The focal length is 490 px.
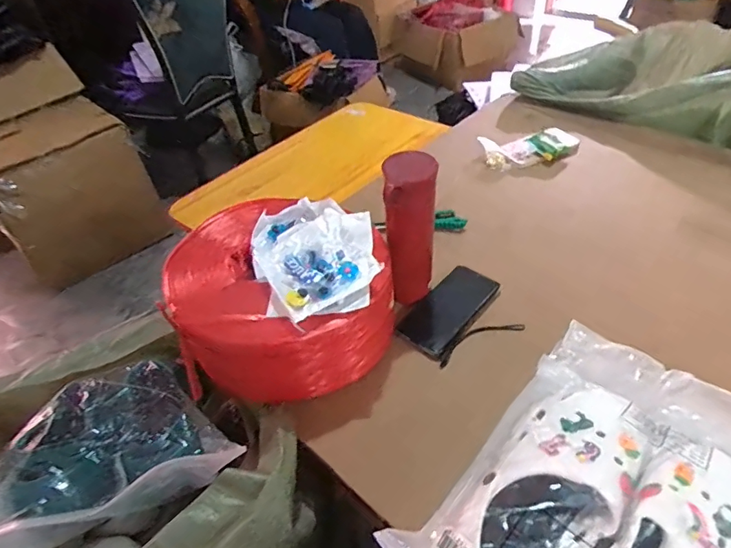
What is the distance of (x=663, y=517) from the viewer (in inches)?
15.24

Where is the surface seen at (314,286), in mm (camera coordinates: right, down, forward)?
(-57, 14, 542)

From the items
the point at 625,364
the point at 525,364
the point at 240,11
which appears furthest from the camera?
the point at 240,11

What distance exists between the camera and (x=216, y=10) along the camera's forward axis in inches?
68.75

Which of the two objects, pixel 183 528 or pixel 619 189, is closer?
pixel 183 528

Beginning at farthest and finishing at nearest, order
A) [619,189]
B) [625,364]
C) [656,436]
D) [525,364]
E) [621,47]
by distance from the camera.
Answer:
[621,47] > [619,189] > [525,364] > [625,364] > [656,436]

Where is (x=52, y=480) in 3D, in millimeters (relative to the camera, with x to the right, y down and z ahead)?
(-340, 224, 526)

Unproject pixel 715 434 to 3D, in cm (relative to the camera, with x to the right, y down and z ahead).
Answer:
(36.0, 16.5, 49.9)

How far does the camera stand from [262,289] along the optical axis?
1.901ft

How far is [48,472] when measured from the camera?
0.53 metres

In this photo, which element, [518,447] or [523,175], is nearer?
[518,447]

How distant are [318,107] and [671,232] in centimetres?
159.7

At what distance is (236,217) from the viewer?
26.74 inches

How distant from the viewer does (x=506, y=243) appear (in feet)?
2.72

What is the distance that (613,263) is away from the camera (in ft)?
2.56

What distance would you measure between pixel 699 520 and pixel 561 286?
416 mm

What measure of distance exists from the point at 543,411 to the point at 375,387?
0.660ft

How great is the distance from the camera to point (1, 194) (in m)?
1.56

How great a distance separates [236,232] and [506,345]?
0.39 m

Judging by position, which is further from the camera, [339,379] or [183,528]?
[339,379]

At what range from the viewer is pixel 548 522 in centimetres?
38.9

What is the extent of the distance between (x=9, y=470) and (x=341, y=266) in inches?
16.66

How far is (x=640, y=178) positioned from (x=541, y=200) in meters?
0.18
